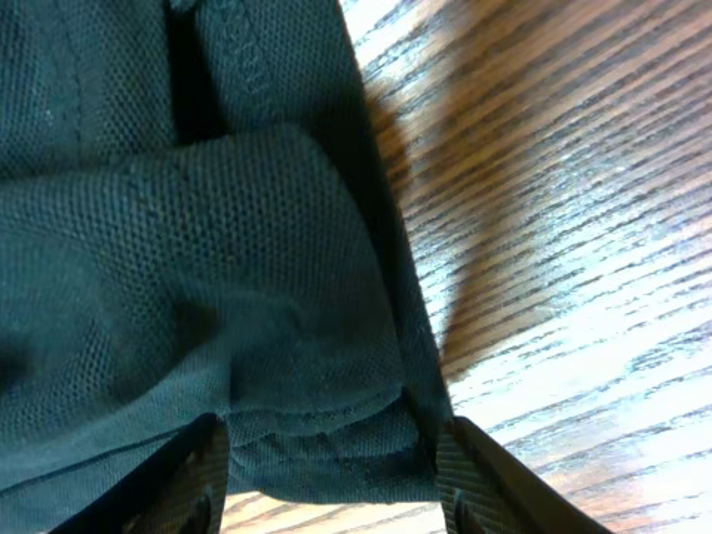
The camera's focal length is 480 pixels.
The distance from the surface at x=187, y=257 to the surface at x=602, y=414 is 92 millimetres.
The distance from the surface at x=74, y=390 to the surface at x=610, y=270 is 102 millimetres.
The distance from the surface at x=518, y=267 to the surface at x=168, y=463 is 68 millimetres.
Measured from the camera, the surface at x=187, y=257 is 69 millimetres away.
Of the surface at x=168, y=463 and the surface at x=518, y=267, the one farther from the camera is the surface at x=518, y=267.
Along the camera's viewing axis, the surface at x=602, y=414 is 106 millimetres out.
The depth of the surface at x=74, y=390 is 88 millimetres.
